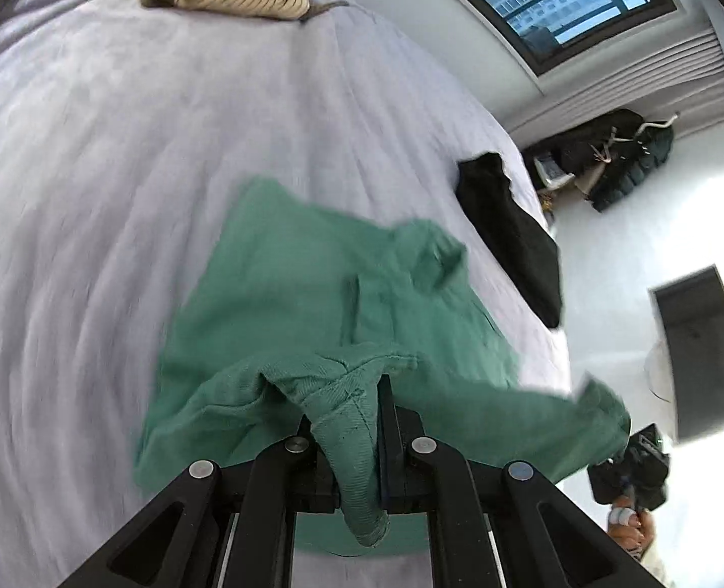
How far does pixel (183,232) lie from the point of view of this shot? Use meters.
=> That's 0.246 m.
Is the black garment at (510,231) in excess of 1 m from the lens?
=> Nope.
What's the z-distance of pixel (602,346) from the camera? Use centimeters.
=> 115.0 cm, roughly.
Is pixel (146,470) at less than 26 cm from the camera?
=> Yep.
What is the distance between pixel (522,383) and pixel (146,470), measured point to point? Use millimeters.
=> About 576 mm.
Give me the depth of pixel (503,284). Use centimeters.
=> Roughly 56.6 cm.
